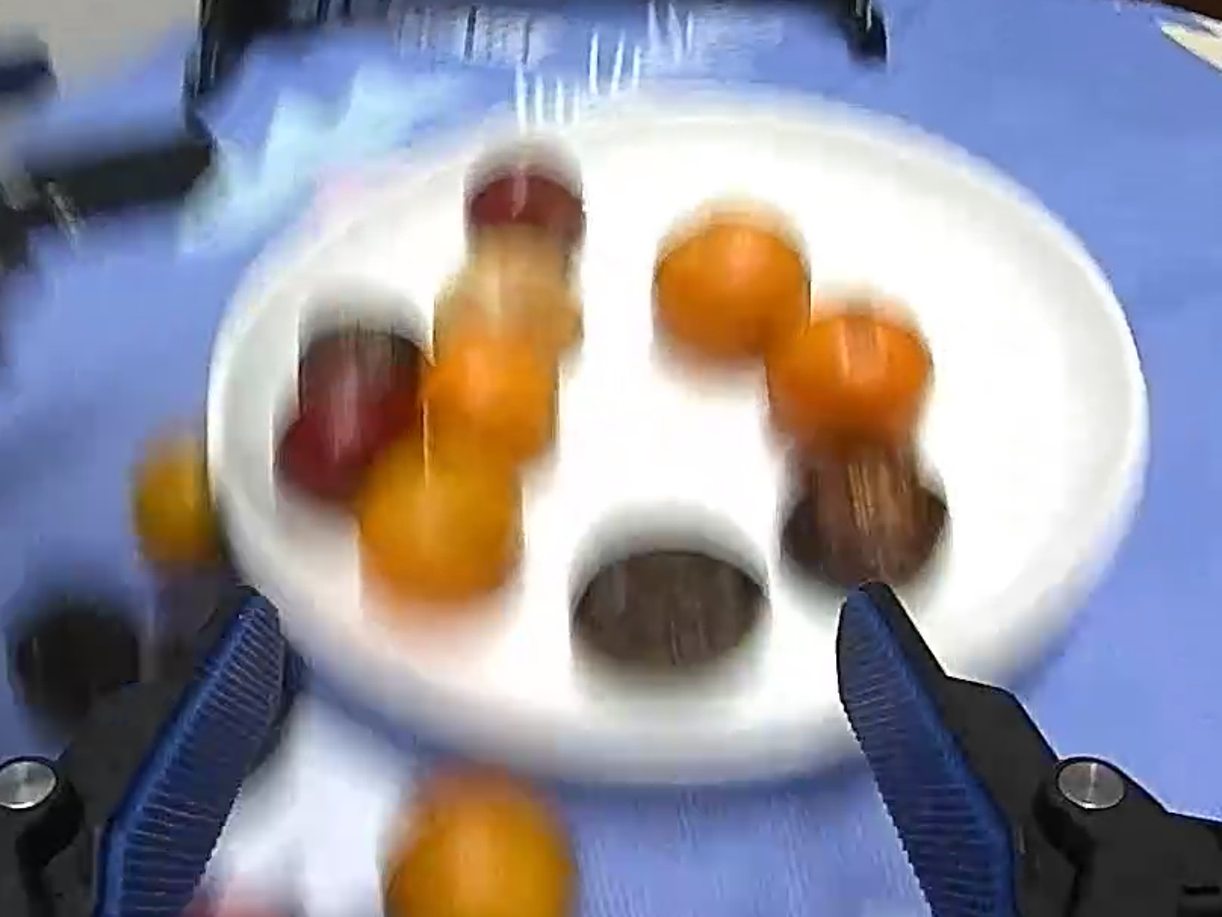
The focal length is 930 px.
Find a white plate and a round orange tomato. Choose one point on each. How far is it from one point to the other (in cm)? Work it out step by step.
White plate: at (1030, 435), depth ≈ 22.8 cm
Round orange tomato: at (846, 380), depth ≈ 22.0 cm
Gap across the image ≈ 5.9 cm
Depth gap = 22.8 − 22.0 = 0.8 cm
Straight-line distance = √(gap across the image² + depth gap²) = √(5.9² + 0.8²) = 6.0 cm
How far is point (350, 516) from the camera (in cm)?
22.1
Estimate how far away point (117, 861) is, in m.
0.066
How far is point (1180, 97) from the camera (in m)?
0.394
